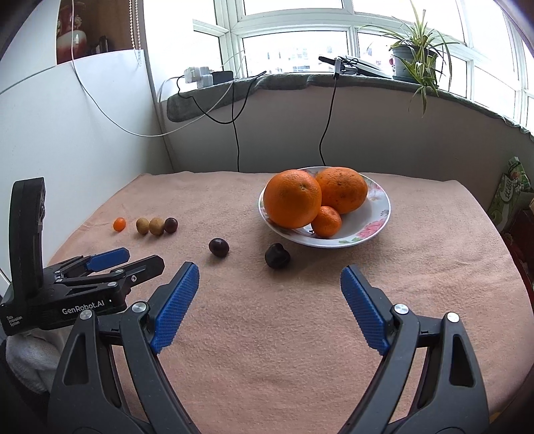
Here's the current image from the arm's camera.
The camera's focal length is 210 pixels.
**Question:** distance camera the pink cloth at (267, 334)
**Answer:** 15.7 cm

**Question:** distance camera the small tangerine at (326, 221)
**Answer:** 22.8 cm

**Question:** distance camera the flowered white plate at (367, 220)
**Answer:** 23.8 cm

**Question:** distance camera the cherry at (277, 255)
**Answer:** 21.4 cm

